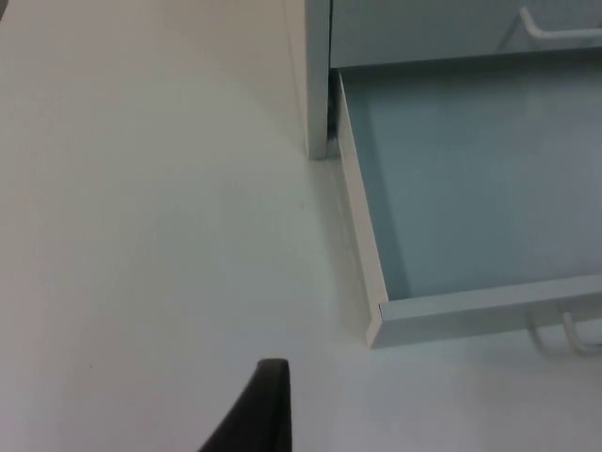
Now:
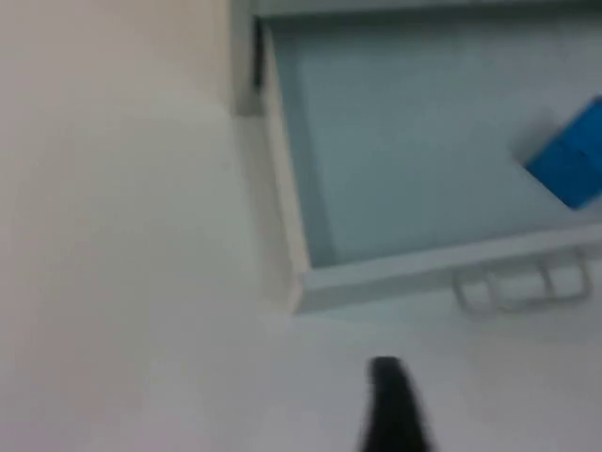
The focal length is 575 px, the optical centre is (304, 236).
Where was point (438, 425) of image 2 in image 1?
out of view
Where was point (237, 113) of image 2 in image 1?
[312, 157]
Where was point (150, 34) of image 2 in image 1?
[233, 87]
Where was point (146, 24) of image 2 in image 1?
[228, 79]
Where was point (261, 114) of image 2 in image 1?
[335, 158]
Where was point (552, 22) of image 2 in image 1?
out of view
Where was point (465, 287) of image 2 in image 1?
[540, 328]
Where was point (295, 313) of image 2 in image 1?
[372, 347]
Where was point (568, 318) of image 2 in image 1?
out of view
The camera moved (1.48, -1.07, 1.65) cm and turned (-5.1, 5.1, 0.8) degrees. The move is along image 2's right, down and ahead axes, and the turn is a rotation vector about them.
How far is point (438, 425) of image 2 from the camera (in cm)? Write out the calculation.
Match in image 1: out of view, so can't triangulate
Depth ≈ 34.7 cm
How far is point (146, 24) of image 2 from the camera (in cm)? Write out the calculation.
Match in image 1: (228, 79)
Lens distortion: small
Corrected for the turn = (228, 79) rotated by (5.1, -5.1, -0.8) degrees = (169, 21)
Parallax in x = 169 - 146 = 23 px
Pixels from centre = 169 - 304 = -135 px
Depth = (focal length · move right - pixels from centre · move ahead) / parallax = (575 · 1.48 - (-135) · 1.65) / 23 = (851 - (-222.75)) / 23 = 1073.75 / 23 = 46.7 cm
